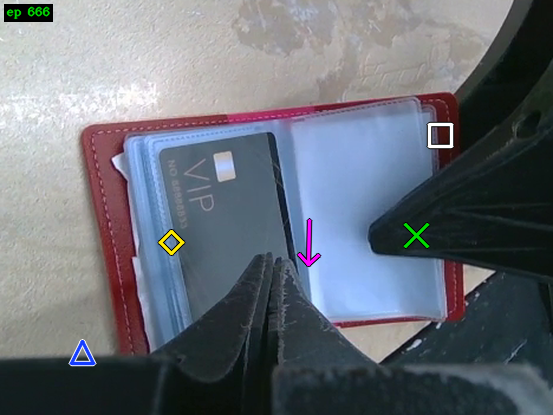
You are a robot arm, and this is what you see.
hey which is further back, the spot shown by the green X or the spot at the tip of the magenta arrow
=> spot at the tip of the magenta arrow
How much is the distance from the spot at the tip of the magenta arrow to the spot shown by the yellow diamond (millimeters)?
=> 66
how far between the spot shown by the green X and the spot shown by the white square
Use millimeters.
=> 43
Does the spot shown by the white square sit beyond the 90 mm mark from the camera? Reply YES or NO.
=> YES.
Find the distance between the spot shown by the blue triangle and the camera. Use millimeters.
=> 162
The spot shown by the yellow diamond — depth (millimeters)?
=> 167
